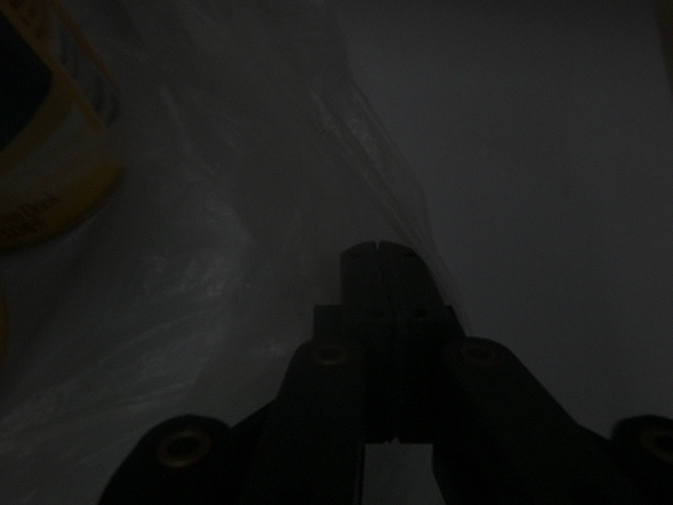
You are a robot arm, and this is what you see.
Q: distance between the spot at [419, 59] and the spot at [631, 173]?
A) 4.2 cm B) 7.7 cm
B
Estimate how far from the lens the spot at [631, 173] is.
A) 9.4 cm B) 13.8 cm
B
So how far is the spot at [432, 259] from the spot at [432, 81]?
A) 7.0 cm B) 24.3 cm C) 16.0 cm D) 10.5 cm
A
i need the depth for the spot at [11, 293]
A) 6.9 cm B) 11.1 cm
B
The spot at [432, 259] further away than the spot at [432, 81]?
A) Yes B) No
B
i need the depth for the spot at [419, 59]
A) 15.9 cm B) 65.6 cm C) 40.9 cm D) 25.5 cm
A
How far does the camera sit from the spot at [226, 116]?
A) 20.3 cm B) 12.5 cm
B
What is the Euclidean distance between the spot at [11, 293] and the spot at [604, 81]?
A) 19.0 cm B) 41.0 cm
A
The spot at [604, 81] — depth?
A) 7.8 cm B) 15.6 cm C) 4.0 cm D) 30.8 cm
B
